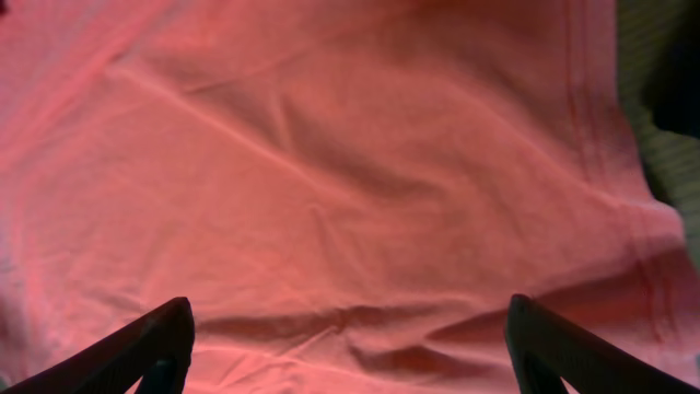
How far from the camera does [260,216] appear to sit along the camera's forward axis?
0.797ft

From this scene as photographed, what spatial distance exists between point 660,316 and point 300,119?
212 mm

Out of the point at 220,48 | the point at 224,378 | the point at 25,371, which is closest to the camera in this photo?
the point at 220,48

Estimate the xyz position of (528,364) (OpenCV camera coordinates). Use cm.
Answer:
(4.4, 4.1, 8.5)

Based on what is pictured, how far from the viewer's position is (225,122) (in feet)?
0.777

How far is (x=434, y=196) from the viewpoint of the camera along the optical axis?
0.196m

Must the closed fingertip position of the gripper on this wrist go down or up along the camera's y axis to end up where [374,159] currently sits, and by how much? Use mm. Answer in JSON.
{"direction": "up", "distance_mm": 56}

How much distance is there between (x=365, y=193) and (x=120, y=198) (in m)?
0.215

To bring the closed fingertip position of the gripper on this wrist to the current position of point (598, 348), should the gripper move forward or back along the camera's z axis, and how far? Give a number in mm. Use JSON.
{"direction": "back", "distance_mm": 30}

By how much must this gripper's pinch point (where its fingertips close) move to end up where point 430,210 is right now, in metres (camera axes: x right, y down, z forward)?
(0.047, -0.026, 0.104)

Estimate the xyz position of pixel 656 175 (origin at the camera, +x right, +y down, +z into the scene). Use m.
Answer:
(0.139, -0.009, 0.157)

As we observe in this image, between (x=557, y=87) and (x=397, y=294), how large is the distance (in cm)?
14.0

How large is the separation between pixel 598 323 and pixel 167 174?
28.9 centimetres

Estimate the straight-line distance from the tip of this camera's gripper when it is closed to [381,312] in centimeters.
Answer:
13.7

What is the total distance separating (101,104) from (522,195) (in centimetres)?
30.7

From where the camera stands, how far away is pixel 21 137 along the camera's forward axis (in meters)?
0.324

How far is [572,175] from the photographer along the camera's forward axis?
0.169 meters

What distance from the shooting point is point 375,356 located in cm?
23.2

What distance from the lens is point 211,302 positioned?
27.9 cm

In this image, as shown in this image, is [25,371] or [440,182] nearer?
[440,182]

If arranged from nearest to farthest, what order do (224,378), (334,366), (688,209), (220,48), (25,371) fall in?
(688,209) < (220,48) < (334,366) < (224,378) < (25,371)

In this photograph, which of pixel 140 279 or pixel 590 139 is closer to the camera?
pixel 590 139

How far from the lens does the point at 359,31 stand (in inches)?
7.54

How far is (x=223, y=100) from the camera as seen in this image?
234 mm

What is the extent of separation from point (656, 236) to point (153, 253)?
0.331 meters

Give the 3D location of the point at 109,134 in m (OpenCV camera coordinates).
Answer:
(-0.189, -0.049, 0.281)

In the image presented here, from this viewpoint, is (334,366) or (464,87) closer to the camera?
(464,87)
